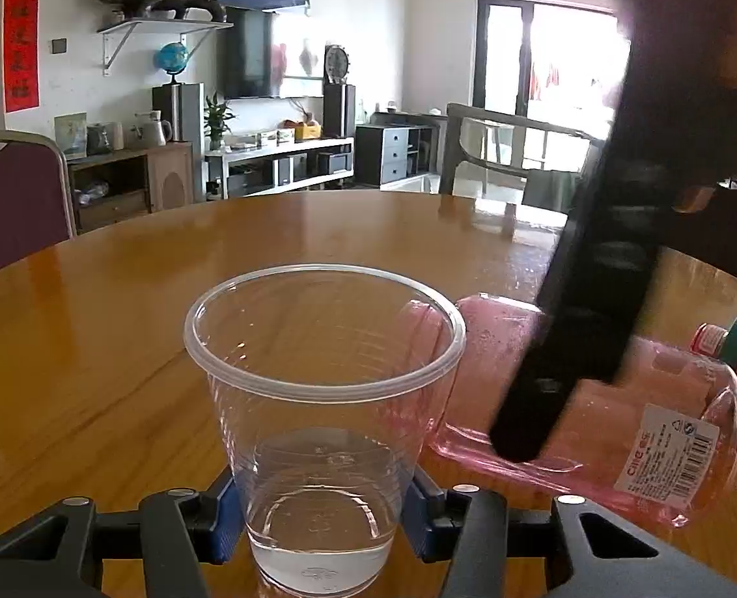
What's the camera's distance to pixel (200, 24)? 270.3 centimetres or so.
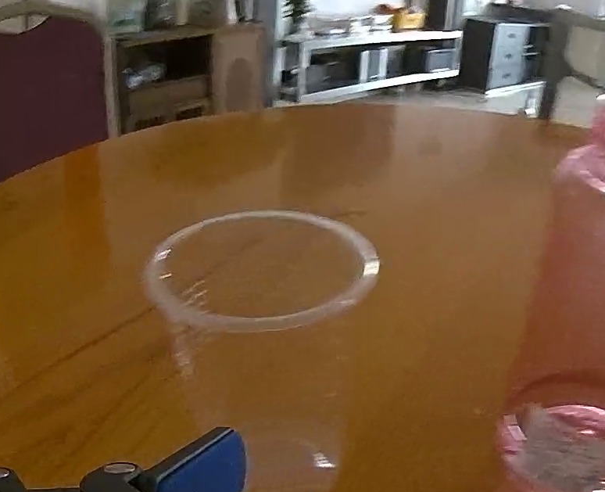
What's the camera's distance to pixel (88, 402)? 26.4 centimetres or so.
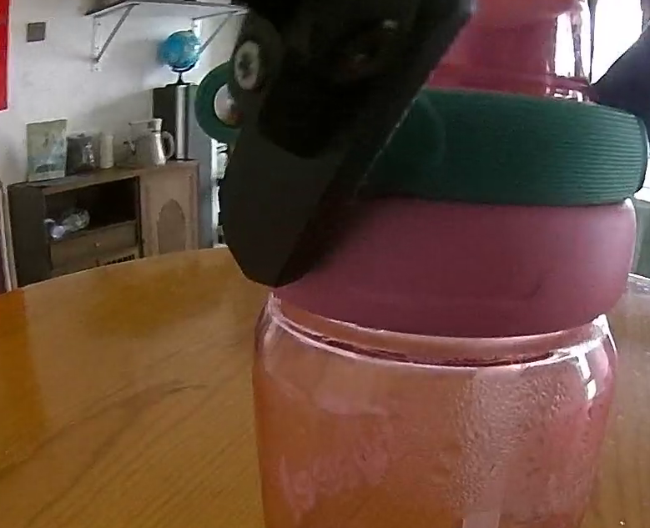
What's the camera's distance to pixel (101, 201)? 293.0 centimetres or so.
